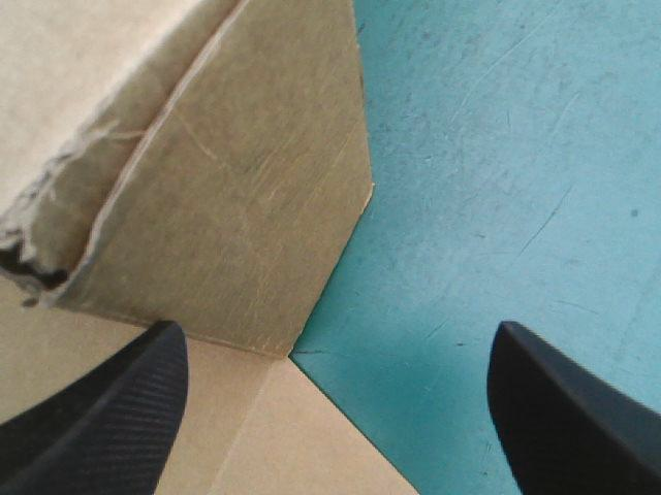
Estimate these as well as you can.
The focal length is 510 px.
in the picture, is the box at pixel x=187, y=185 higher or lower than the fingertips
higher
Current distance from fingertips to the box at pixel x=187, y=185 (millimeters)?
53
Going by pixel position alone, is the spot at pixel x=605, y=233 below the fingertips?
no
